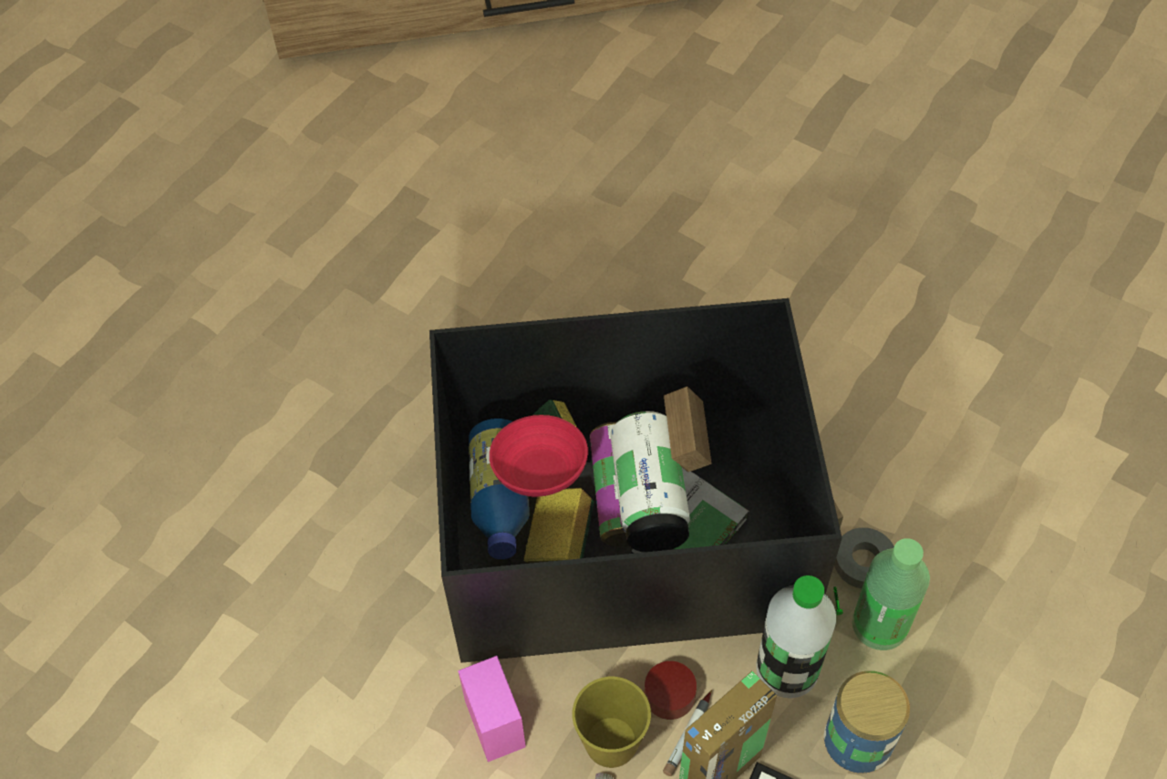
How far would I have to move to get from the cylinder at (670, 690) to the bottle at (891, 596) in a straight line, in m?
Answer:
roughly 0.26 metres
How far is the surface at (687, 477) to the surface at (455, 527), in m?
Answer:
roughly 0.28 metres
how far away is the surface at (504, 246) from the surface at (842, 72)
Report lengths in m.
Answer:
roughly 0.58 metres
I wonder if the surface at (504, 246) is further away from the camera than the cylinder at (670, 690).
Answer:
yes
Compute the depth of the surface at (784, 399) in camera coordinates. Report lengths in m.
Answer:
roughly 1.64 metres
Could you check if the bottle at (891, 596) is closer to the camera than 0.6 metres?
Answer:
no
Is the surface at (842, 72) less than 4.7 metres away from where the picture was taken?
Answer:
yes
